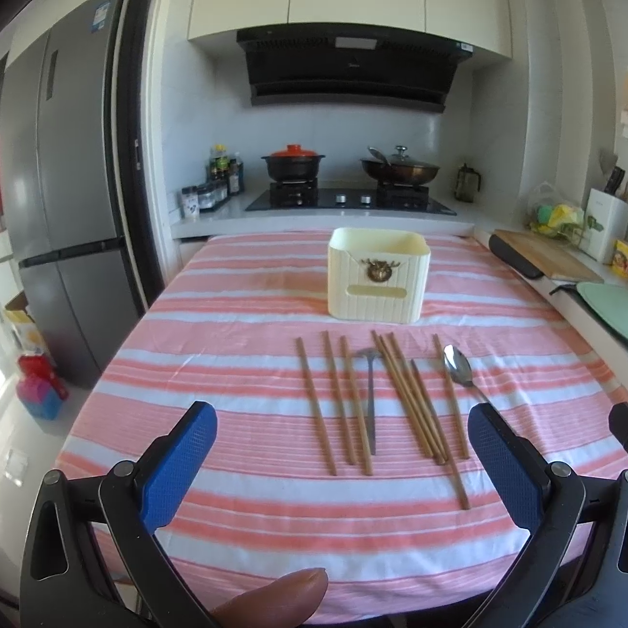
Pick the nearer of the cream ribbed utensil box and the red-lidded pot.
the cream ribbed utensil box

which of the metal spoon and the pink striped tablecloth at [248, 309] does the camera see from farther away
the pink striped tablecloth

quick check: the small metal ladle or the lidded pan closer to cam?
the small metal ladle

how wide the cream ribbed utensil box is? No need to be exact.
6 in

